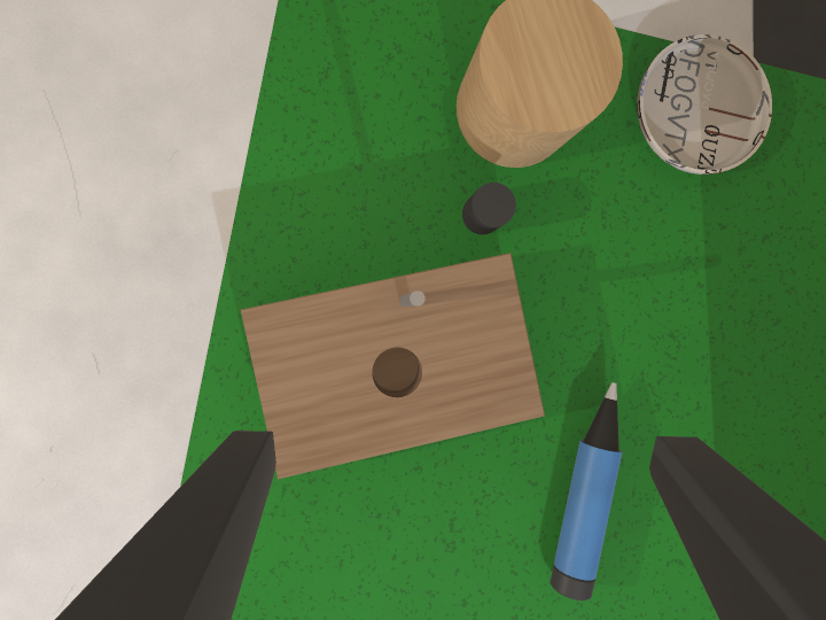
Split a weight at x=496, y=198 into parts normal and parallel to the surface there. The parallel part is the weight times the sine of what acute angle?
about 0°
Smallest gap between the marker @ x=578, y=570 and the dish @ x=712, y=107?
about 10 centimeters
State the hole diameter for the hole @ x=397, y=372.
about 2 centimeters
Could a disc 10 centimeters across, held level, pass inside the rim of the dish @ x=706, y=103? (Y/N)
N
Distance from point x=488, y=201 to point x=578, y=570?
about 16 centimeters
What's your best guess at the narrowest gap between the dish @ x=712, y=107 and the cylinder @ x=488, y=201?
about 7 centimeters
